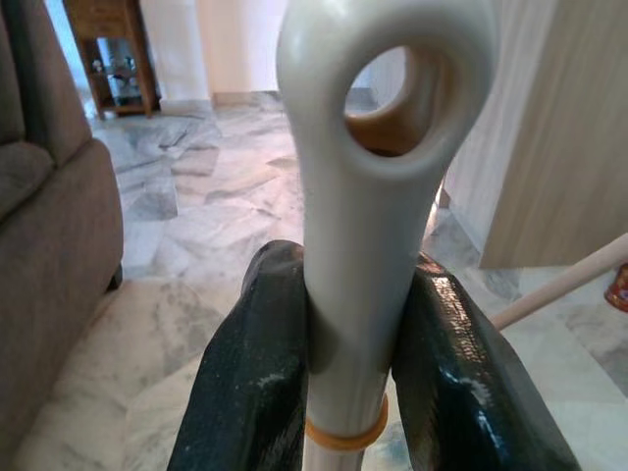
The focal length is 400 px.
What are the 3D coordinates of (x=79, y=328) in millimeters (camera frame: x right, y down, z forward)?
(-542, 209, 895)

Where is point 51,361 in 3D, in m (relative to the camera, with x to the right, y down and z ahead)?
(-0.538, 0.252, 0.792)

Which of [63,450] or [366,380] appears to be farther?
[63,450]

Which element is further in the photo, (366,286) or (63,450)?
(63,450)

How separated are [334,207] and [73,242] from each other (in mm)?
953

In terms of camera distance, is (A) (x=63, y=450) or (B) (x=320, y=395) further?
(A) (x=63, y=450)

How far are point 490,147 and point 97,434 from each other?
1.212 meters

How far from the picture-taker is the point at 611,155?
1.052 meters

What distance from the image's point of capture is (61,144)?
85.8 cm

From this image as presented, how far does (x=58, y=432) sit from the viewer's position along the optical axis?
0.835 m

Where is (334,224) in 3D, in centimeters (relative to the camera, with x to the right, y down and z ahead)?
(0.2, -0.2, 6.3)

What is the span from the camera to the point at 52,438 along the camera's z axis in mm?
825

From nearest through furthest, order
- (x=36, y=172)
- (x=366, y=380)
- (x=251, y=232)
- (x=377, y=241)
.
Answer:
(x=377, y=241)
(x=366, y=380)
(x=36, y=172)
(x=251, y=232)

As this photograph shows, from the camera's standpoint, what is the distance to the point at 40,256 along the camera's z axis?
78.1cm

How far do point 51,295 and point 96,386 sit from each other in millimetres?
256

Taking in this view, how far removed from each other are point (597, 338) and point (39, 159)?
4.445ft

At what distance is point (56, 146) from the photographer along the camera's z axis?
0.844 metres

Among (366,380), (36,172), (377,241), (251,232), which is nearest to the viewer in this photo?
(377,241)

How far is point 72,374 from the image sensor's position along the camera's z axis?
940 millimetres

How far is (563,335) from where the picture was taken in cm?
102.7

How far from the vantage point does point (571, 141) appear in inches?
40.19

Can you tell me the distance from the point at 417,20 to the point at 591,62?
1.098 metres
